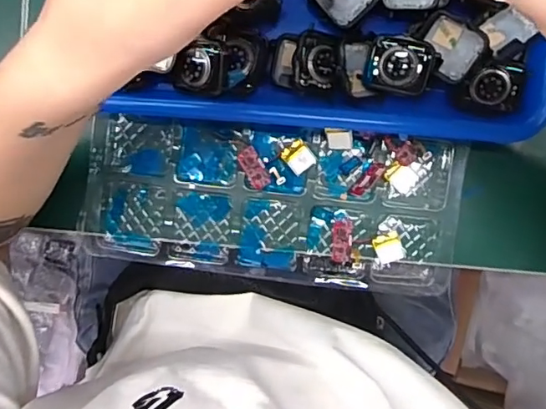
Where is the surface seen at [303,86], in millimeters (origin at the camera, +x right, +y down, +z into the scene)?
(20, -77, 337)

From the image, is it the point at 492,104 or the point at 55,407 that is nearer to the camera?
the point at 55,407

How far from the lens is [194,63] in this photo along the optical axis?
0.329 meters

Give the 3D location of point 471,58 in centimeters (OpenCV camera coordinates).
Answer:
(12.6, -9.3, 33.1)

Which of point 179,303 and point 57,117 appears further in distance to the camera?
point 179,303

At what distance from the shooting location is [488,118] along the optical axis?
346 mm

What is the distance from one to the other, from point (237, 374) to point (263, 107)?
0.170 m

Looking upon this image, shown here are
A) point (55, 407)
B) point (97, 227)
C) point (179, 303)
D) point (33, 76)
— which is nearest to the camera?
point (33, 76)

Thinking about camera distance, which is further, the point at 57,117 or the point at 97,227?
the point at 97,227

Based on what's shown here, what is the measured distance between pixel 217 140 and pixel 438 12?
169mm

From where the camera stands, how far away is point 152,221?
37.8 centimetres

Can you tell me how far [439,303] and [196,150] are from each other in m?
0.350

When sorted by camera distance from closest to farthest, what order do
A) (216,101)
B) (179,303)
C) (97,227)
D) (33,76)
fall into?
(33,76)
(216,101)
(97,227)
(179,303)

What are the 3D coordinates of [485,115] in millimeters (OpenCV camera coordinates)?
(142, -59, 346)

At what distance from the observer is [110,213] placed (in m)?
0.377

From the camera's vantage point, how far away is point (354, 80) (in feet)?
1.137

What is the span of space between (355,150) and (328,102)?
47mm

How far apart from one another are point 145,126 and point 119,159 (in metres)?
0.031

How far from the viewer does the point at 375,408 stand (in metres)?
0.296

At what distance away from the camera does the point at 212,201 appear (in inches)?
14.94

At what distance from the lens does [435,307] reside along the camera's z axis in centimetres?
57.7

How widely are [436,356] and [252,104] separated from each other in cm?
37.9

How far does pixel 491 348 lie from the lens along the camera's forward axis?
0.852 metres
